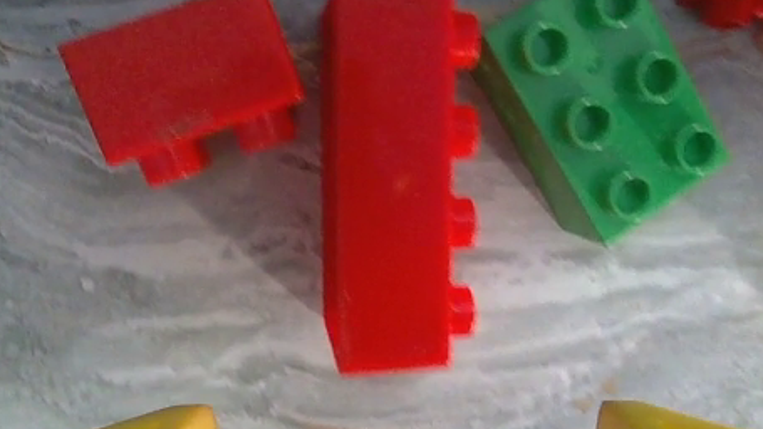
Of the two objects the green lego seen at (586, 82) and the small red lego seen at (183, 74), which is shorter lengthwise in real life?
The small red lego.
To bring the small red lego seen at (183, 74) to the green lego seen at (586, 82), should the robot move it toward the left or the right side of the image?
Right.
